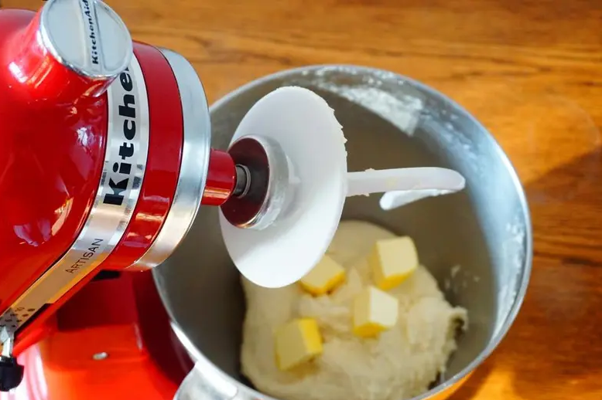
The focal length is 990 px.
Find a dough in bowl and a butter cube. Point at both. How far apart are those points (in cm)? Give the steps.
Dough in bowl: pixel (344, 349), depth ≈ 65.3 cm
Butter cube: pixel (393, 262), depth ≈ 66.2 cm
Gap across the image ≈ 6.6 cm
Depth gap = 66.2 − 65.3 = 0.9 cm
Total distance = √(gap across the image² + depth gap²) = √(6.6² + 0.9²) = 6.7 cm
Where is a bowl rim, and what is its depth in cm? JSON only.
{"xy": [487, 348], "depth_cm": 53.7}
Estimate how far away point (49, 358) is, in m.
0.590
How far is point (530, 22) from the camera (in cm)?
73.3
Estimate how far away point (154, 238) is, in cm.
48.8
